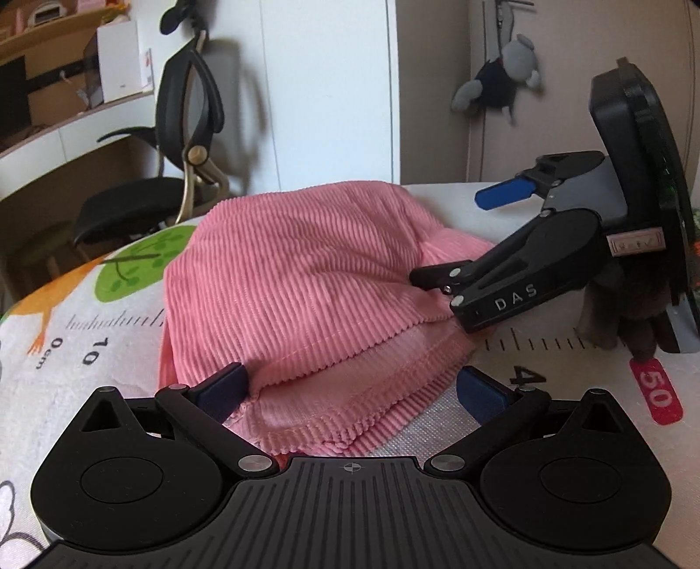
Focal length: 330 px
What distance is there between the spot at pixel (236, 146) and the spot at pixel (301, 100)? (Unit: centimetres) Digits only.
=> 32.0
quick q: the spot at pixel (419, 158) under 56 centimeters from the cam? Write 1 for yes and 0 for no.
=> 0
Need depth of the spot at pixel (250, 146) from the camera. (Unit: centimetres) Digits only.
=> 89.8
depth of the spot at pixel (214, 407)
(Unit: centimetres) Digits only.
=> 10.2
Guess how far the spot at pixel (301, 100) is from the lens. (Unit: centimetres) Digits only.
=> 72.1
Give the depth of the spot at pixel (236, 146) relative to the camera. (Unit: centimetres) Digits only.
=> 93.0
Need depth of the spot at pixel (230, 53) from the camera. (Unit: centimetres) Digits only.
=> 74.1
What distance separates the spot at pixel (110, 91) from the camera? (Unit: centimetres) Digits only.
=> 93.2
